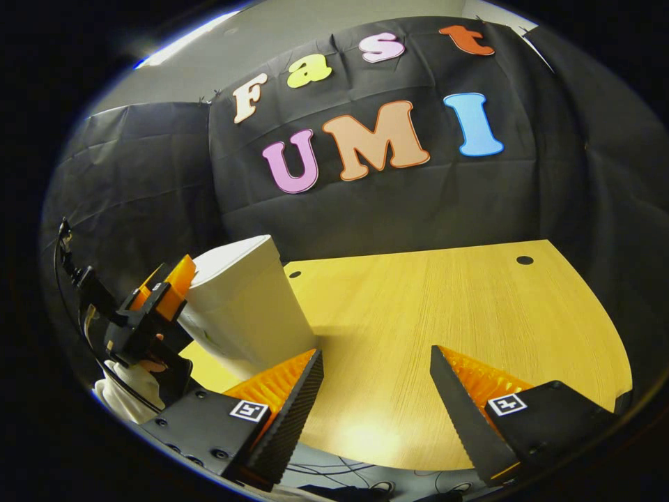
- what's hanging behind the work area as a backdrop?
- black sheeting
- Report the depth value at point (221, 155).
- Close to 1128 millimetres.
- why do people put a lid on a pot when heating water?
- It traps heat and steam, so the water boils sooner.
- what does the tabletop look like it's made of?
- light wood or wood laminate
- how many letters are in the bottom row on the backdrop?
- three
